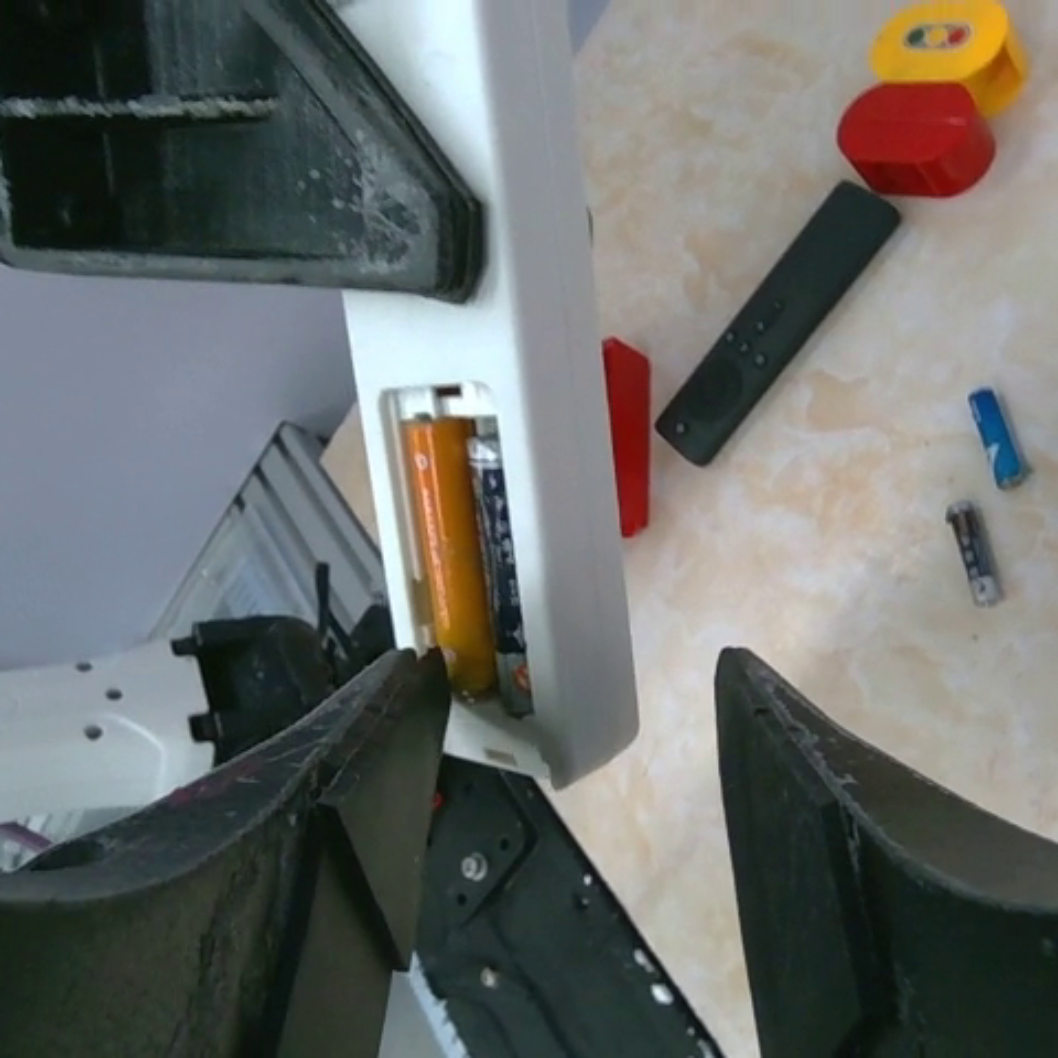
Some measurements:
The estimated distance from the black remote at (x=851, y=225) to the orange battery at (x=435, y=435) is 0.36 m.
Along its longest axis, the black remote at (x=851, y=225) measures 0.15 m.
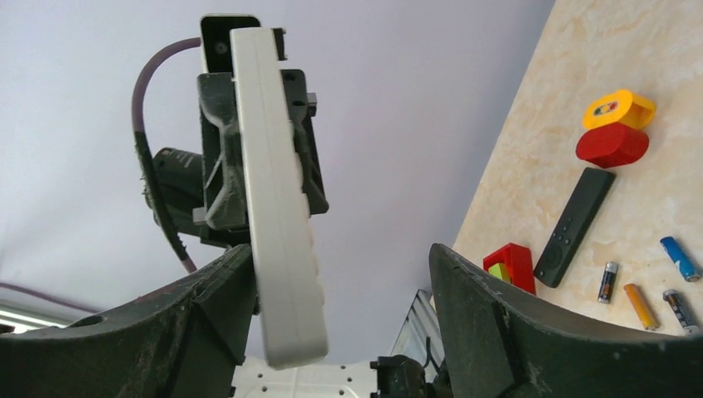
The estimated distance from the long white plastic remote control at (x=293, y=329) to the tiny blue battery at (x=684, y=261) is 0.36 m.
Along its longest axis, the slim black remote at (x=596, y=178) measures 0.15 m.
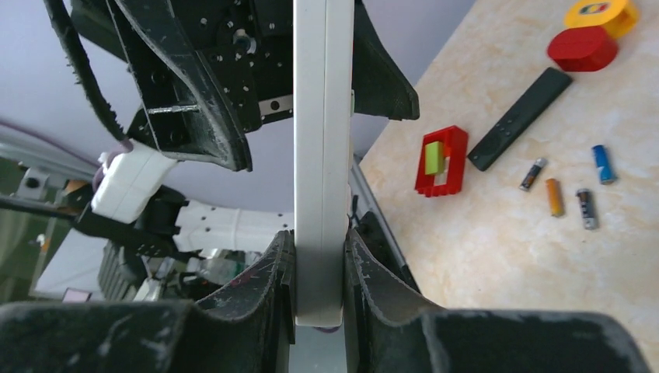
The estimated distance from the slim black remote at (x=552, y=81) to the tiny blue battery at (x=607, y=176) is 0.14 m.
